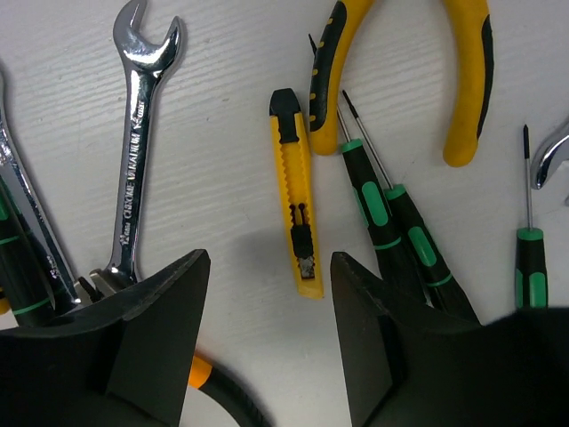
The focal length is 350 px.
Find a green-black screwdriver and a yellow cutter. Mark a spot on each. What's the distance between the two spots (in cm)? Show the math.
Green-black screwdriver: pixel (530, 257), depth ≈ 16.1 cm
Yellow cutter: pixel (287, 122), depth ≈ 14.9 cm
Offset in the image plane ≈ 12.9 cm
Depth offset = 16.1 - 14.9 = 1.2 cm
Distance = √(offset in the image plane² + depth offset²) = √(12.9² + 1.2²) = 13.0 cm
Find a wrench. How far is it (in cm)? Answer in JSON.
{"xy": [148, 62], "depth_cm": 15.0}
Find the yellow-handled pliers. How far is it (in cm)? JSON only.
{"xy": [468, 15], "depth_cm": 13.1}
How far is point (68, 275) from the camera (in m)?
0.181
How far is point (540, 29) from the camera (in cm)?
14.1
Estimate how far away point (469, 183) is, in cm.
16.0
